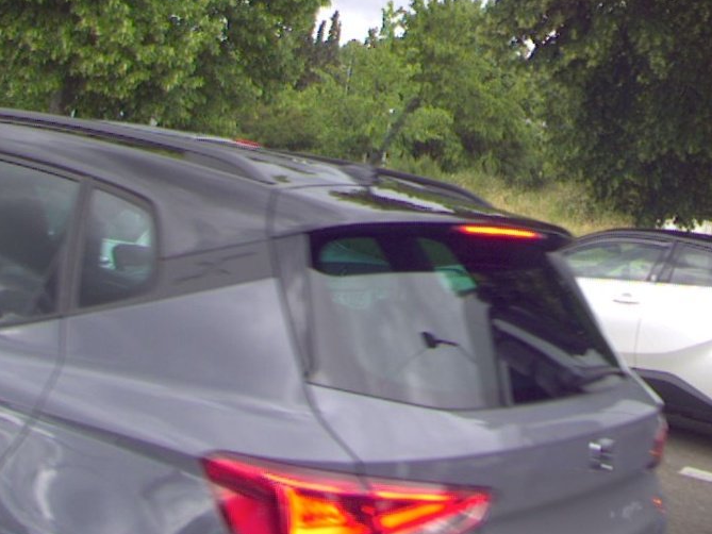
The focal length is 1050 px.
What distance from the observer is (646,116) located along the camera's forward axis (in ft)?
45.4

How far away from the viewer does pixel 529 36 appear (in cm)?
1143

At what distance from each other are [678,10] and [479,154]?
32.7 m

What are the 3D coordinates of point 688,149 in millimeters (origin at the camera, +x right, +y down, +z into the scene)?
(3848, -1304, 11782)

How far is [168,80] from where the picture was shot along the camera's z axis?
57.7ft

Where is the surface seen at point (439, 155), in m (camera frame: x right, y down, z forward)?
(3.40, -4.29, 41.79)

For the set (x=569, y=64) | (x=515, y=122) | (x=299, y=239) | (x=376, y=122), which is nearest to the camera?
(x=299, y=239)

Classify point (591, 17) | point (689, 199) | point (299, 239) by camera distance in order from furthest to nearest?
point (689, 199) → point (591, 17) → point (299, 239)

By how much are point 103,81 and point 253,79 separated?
4741mm

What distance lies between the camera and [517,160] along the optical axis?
1765 inches

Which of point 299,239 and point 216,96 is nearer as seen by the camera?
point 299,239

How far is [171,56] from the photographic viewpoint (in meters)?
17.4

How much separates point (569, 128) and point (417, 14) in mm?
33734

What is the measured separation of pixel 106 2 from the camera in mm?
17293

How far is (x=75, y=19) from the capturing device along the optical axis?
57.9 ft

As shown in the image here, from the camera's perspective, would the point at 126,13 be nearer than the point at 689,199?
No

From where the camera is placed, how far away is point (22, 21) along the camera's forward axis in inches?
691

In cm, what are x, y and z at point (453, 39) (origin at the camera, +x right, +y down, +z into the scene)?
(435, -954, 4519)

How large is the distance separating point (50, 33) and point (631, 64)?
9907 millimetres

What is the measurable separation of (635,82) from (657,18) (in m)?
1.00

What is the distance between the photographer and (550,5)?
10.3m

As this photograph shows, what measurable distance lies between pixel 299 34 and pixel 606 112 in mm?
10859

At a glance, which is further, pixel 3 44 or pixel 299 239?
pixel 3 44
